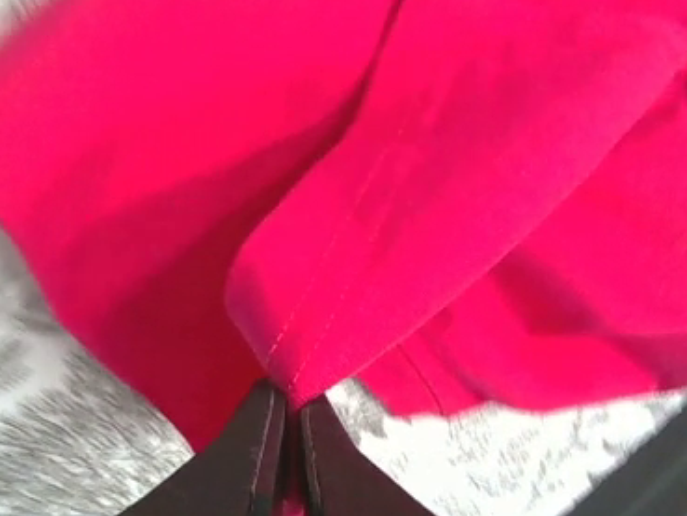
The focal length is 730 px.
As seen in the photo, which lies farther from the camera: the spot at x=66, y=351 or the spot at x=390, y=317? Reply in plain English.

My answer is the spot at x=66, y=351.

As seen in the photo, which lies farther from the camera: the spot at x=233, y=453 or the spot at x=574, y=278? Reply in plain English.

My answer is the spot at x=574, y=278.

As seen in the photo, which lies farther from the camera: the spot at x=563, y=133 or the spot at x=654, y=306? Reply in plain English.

My answer is the spot at x=654, y=306.

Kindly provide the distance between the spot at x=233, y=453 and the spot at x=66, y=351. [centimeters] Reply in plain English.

Looks like 12 centimetres.

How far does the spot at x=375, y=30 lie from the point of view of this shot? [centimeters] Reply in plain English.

Maybe 22 centimetres.

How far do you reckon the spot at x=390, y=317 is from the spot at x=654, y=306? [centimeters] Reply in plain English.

It comes to 16 centimetres.

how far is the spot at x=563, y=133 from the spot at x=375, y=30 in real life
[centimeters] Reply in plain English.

About 6 centimetres, straight-line.

